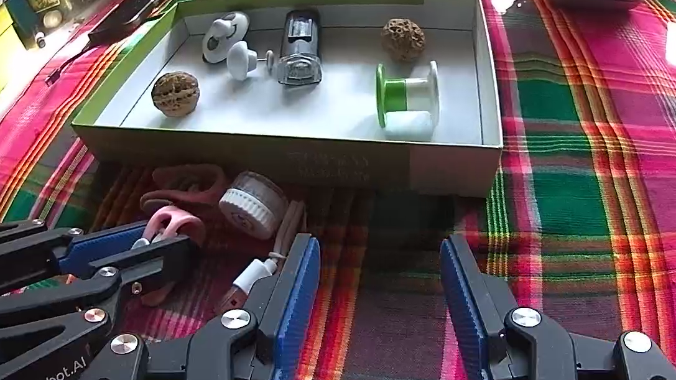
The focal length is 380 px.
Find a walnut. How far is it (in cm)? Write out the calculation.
Position in the image: (404, 39)
Edges: (386, 22), (419, 55)
Span in pixels = sqrt((419 - 386)^2 + (55 - 22)^2) = 47 px
Physical span ≈ 2.9 cm
Distance from the camera = focal length * physical span / span in pixels = 380 * 2.9 / 47 = 23.4 cm
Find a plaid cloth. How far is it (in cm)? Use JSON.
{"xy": [653, 202], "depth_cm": 15.9}
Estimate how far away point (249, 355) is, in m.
0.070
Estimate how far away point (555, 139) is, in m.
0.192
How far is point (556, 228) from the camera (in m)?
0.157
